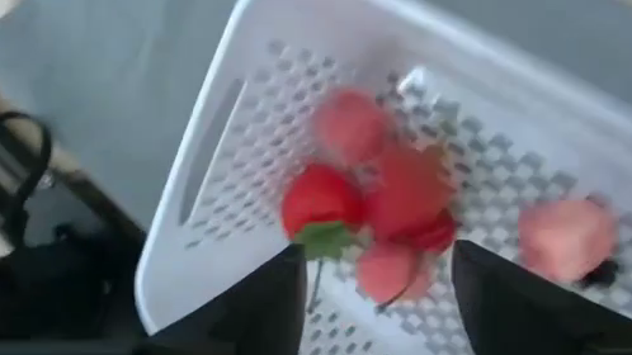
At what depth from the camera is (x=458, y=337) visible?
0.193 m

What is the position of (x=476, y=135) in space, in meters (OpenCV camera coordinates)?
(0.070, -0.019, 0.176)

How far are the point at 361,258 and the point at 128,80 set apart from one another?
0.191m

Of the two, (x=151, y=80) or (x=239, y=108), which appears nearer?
(x=239, y=108)

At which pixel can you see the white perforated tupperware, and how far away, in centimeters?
[462,198], 18.4 centimeters

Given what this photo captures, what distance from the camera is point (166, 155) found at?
0.263 metres

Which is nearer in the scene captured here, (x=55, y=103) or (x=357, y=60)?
(x=357, y=60)

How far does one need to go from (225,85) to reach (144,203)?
0.170 m

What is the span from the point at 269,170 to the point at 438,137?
0.077m

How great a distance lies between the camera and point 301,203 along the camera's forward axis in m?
0.185

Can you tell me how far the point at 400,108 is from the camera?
18.9cm

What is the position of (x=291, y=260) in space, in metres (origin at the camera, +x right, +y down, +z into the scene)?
(-0.005, 0.019, 0.092)

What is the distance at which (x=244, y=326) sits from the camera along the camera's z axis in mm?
63

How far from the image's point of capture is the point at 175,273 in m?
0.164

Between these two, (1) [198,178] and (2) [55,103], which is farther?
(2) [55,103]

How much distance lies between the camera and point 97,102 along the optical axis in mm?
284

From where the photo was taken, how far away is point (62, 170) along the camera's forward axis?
304 millimetres

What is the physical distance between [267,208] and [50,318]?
16.3 cm
